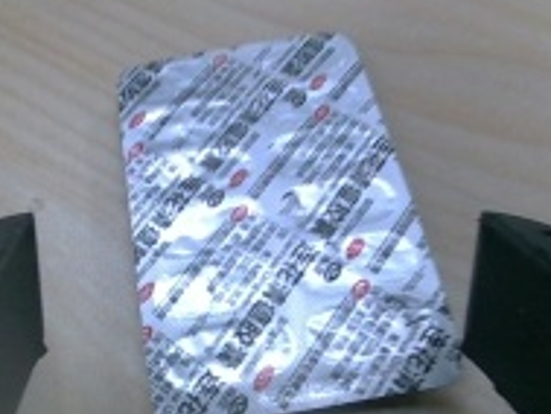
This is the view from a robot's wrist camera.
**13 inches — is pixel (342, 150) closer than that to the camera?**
Yes.

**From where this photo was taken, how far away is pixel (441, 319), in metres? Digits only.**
0.13

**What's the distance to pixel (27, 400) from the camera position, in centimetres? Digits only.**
12

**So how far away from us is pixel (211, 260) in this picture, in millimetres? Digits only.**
130

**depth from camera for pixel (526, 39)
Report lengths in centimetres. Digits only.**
17

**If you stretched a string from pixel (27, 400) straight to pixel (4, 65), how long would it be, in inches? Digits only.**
4

